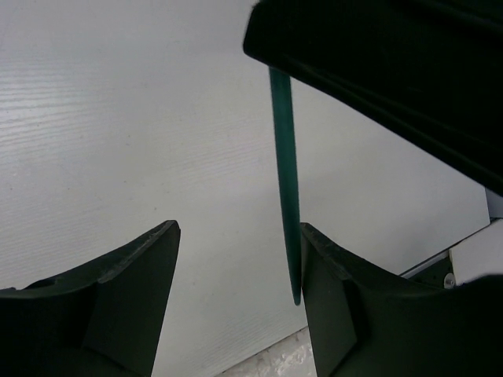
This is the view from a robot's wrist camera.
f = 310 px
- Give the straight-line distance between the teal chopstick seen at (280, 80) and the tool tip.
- Looks like 3.2 inches.
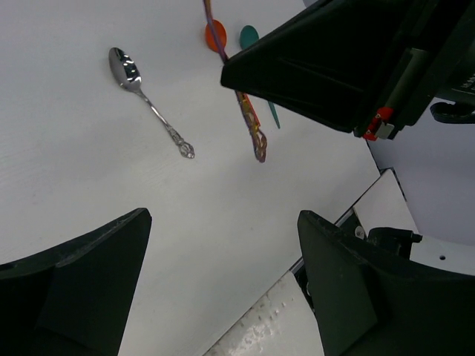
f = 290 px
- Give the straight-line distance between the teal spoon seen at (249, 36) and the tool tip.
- Looks like 16.2 inches.
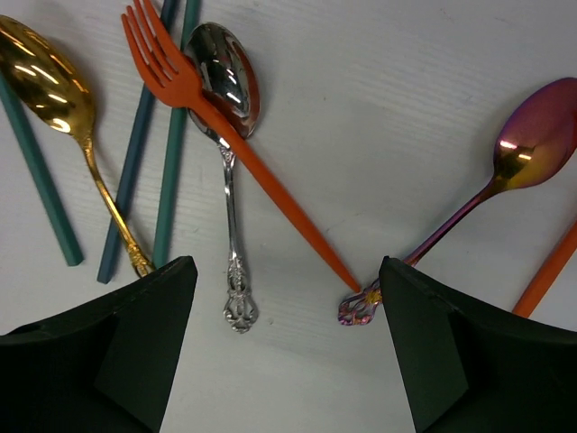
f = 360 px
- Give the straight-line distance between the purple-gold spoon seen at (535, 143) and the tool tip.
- Looks like 4.6 inches.
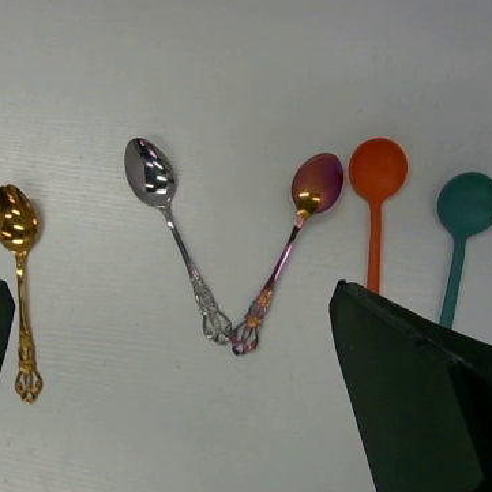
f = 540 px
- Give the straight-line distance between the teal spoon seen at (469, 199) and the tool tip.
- Looks like 12.0 inches.
